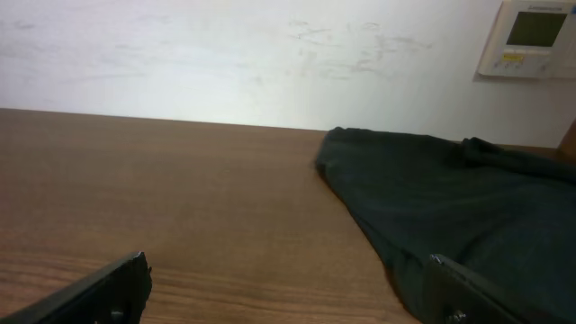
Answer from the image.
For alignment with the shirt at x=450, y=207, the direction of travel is right.
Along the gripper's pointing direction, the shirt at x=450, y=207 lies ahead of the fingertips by 254mm.
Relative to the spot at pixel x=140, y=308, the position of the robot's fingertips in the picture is higher.
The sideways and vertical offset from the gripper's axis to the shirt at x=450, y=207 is 216mm to the right and 144mm down.
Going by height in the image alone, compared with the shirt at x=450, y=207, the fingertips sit lower.
